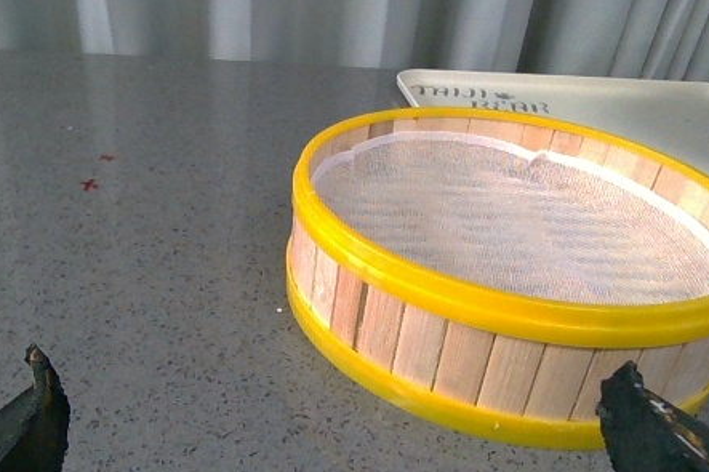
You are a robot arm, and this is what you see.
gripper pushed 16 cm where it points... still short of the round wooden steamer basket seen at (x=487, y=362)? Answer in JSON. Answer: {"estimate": false}
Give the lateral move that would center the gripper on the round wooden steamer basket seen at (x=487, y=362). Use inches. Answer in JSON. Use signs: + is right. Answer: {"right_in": 2.9}
